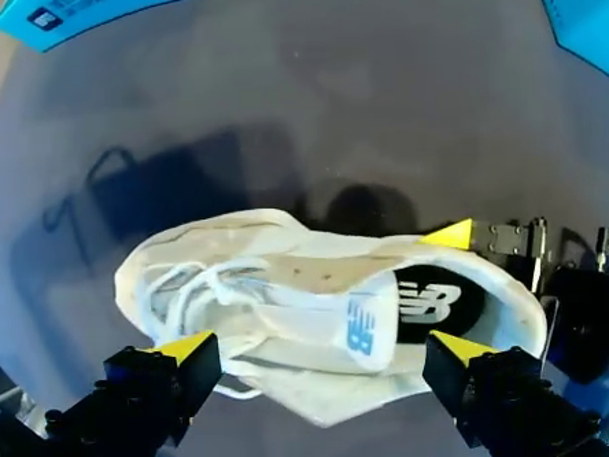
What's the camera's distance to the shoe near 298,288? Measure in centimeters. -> It's about 12.8 centimeters away.
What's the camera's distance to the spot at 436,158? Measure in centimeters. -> It's about 21.2 centimeters away.
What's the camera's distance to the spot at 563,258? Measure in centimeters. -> It's about 19.7 centimeters away.
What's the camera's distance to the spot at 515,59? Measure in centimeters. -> It's about 19.7 centimeters away.
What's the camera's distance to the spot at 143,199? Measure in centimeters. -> It's about 24.4 centimeters away.
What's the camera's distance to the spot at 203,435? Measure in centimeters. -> It's about 24.6 centimeters away.
